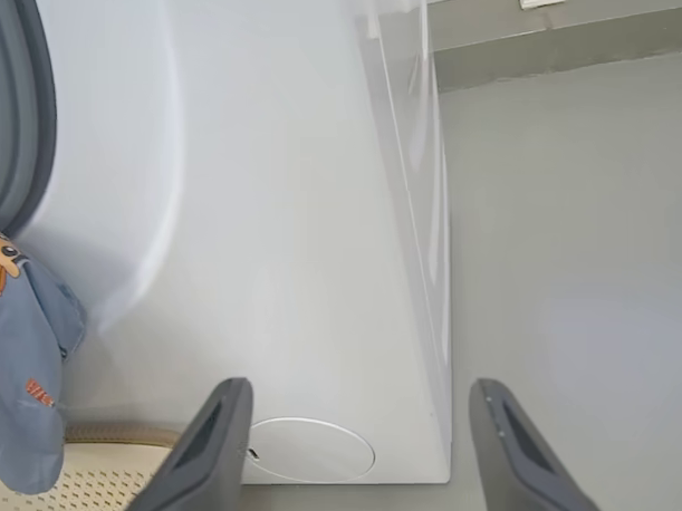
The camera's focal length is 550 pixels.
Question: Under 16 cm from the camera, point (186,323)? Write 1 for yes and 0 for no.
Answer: 0

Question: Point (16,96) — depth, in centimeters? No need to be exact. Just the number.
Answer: 26

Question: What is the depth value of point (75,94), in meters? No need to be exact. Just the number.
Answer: 0.26

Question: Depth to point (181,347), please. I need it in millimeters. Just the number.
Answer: 346

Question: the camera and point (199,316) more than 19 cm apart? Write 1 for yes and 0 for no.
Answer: 1

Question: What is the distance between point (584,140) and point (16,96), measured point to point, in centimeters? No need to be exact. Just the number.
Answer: 71

